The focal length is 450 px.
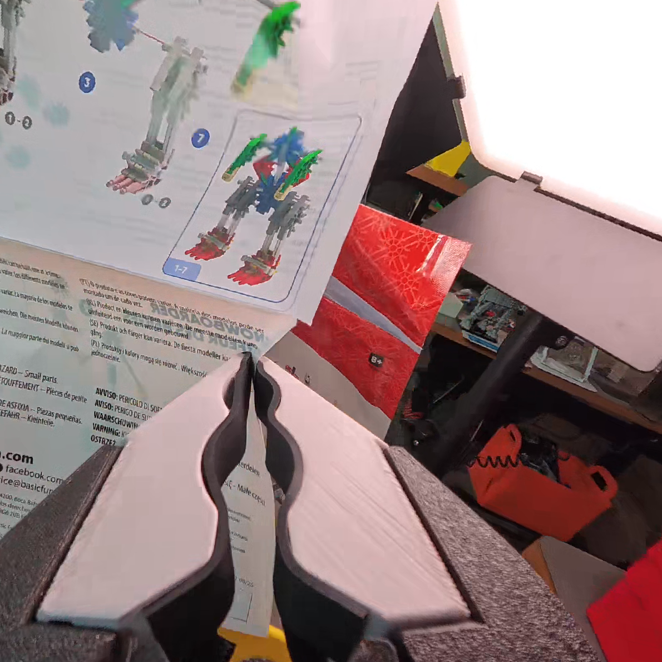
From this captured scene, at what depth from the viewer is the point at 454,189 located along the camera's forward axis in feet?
4.720

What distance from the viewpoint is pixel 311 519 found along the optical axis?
0.247ft

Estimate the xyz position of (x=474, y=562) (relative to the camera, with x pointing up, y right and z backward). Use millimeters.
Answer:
(-38, 23, -71)

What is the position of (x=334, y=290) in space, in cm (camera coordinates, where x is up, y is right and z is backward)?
(1.6, 0.0, -22.3)

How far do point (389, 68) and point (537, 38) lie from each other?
11.1 cm

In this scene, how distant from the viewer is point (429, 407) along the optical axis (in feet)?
7.593

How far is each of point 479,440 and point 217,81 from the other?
7.658 feet

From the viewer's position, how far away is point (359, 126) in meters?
0.200

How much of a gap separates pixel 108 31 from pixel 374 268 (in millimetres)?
151

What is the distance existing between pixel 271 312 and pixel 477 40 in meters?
0.232

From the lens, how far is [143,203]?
160mm

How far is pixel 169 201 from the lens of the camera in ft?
0.528

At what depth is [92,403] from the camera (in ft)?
0.462

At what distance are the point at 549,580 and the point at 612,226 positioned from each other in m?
0.303

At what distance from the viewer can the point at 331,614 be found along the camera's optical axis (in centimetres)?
6.2

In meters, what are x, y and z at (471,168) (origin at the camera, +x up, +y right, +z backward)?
(0.605, 0.527, -2.047)

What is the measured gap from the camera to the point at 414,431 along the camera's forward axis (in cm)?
221.4
